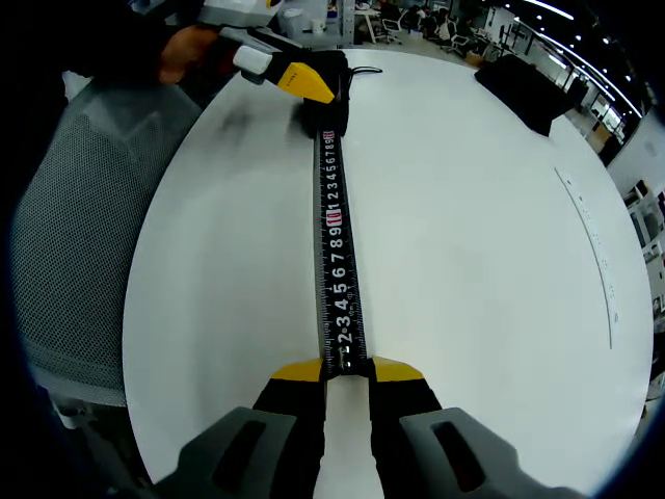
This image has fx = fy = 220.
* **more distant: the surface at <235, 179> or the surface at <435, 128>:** The surface at <435, 128>.
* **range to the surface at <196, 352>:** 0.12 meters.
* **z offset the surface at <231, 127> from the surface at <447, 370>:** 0.11 meters.
